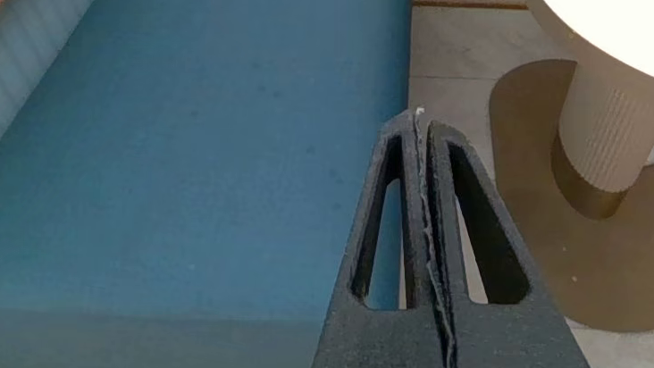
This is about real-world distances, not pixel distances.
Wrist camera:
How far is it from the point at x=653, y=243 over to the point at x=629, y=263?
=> About 0.077 m
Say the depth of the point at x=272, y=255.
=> About 0.587 m
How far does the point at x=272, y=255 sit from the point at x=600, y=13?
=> About 0.366 m
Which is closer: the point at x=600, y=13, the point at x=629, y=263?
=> The point at x=600, y=13
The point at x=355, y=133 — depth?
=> About 0.692 m
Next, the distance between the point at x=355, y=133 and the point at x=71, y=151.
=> About 0.330 m
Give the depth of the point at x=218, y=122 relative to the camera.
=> About 0.715 m
